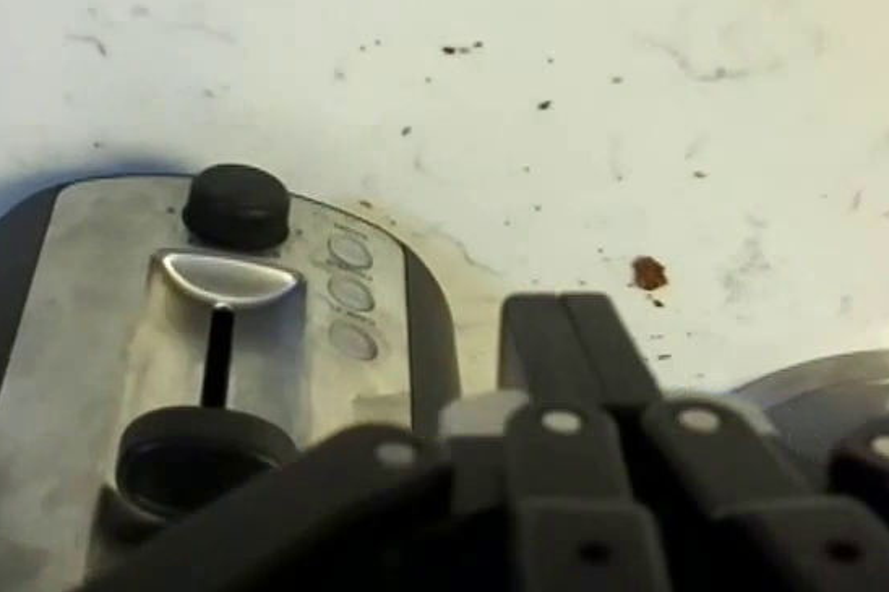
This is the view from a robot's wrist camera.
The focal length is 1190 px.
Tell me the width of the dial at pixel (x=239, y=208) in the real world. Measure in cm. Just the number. 2.7
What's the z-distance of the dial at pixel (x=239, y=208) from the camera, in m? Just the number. 0.315
